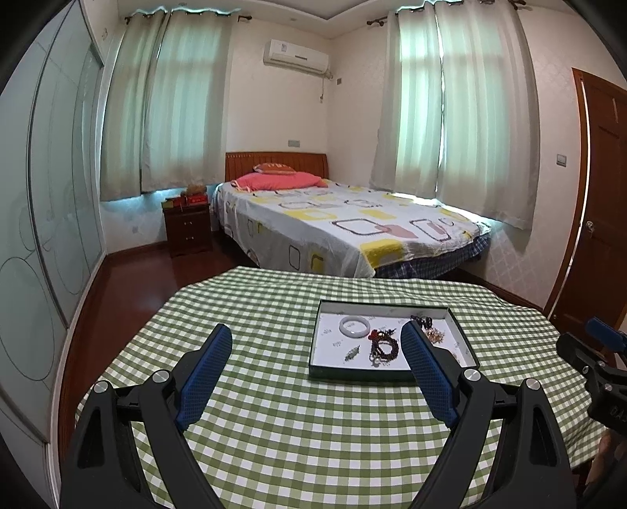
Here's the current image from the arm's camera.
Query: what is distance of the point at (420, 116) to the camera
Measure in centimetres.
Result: About 173 centimetres.
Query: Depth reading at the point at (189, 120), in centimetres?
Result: About 187 centimetres.
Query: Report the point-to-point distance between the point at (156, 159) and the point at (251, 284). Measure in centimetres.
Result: About 204 centimetres.
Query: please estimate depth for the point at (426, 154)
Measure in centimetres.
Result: About 179 centimetres.
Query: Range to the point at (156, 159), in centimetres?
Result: About 178 centimetres.
